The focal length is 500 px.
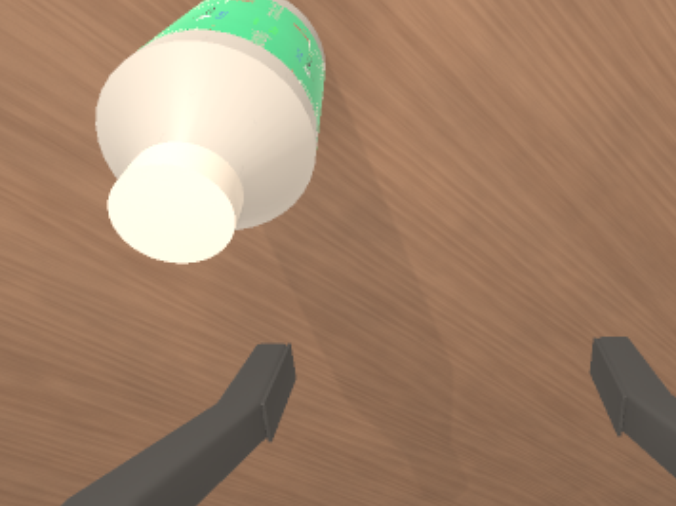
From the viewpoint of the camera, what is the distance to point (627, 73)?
0.245 m

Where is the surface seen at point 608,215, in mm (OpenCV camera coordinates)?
(178, -24, 300)

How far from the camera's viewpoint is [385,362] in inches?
15.02

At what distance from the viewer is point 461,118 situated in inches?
10.45

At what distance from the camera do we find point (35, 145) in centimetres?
28.4

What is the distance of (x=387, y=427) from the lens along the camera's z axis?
0.428 metres

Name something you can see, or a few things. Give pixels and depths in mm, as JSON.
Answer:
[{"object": "bottle", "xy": [212, 124], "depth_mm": 146}]

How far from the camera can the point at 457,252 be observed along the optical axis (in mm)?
320

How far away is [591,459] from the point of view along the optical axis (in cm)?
46.6

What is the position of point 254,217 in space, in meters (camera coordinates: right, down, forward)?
(-0.025, -0.012, 0.174)

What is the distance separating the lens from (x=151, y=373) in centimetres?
38.6
